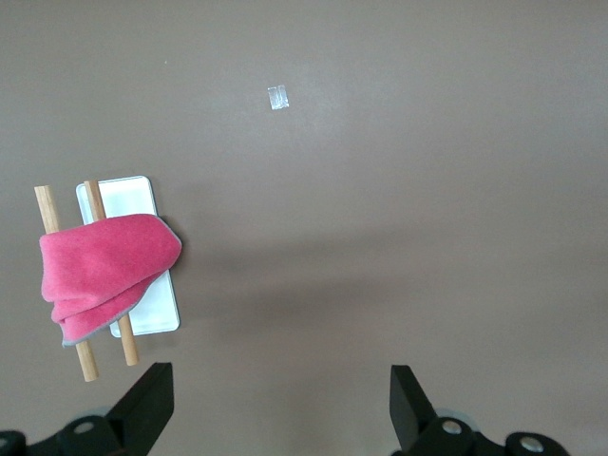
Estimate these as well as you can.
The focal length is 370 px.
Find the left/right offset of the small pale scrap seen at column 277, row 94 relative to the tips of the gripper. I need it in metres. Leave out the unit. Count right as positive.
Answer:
-0.031
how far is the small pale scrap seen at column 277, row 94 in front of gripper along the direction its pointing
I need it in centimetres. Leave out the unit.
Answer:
37.2
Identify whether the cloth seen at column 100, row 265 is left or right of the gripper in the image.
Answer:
left
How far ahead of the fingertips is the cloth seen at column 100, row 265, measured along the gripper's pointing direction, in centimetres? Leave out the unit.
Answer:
26.6
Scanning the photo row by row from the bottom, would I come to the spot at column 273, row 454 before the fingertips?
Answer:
yes
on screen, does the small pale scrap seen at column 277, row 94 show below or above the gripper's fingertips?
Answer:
above
